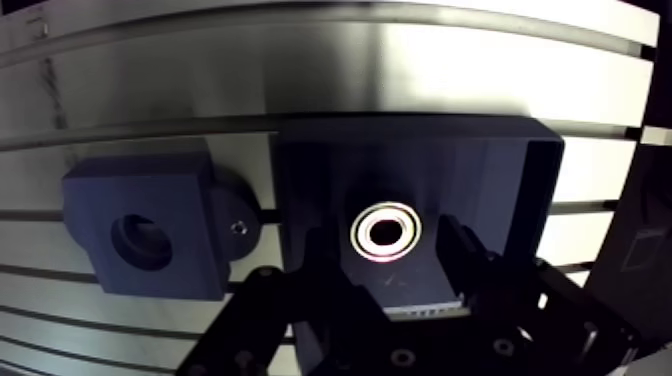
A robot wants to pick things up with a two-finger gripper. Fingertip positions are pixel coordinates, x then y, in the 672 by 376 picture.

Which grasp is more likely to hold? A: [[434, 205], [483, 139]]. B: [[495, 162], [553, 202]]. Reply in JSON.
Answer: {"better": "B", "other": "finger_hits_object"}

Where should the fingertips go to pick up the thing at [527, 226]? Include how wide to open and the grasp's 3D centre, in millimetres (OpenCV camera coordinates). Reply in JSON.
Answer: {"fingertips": [[445, 158], [492, 87]], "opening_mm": 39, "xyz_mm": [65, -30, 159]}

